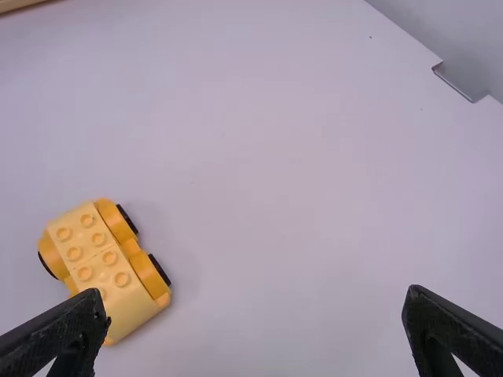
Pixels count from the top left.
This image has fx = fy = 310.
Only counting the approach direction, the studded yellow block at pixel (x=89, y=249) is forward of the fingertip plane by 0.087 m.
The off-center distance of the studded yellow block at pixel (x=89, y=249) from the gripper centerline is 0.103 m to the left.
